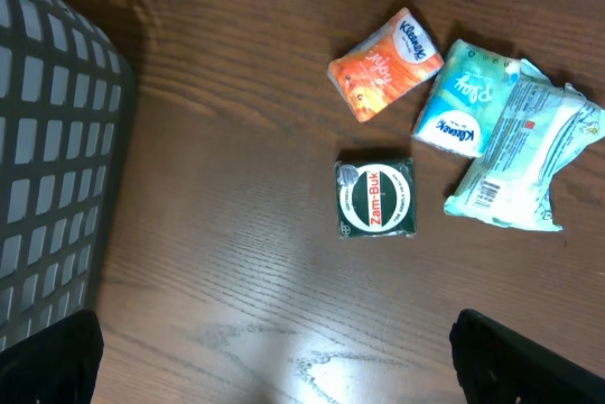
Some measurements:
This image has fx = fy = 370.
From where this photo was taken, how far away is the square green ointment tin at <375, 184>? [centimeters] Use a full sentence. The square green ointment tin at <375, 184> lies at roughly 29.3 centimeters from the camera.
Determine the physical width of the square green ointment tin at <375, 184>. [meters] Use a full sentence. A gripper closing on the square green ointment tin at <375, 184> needs an opening of about 0.060 meters.
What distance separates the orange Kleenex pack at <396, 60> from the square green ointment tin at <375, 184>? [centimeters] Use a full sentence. The direct distance between the orange Kleenex pack at <396, 60> and the square green ointment tin at <375, 184> works out to 9.5 centimeters.
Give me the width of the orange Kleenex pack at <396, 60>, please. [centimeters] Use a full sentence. Measured across, the orange Kleenex pack at <396, 60> comes to 4.9 centimeters.
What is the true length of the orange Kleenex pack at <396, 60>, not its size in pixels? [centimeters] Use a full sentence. Physically, the orange Kleenex pack at <396, 60> is about 7.5 centimeters in length.
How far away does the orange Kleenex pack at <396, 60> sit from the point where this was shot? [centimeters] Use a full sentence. In this image, the depth of the orange Kleenex pack at <396, 60> is roughly 26.8 centimeters.
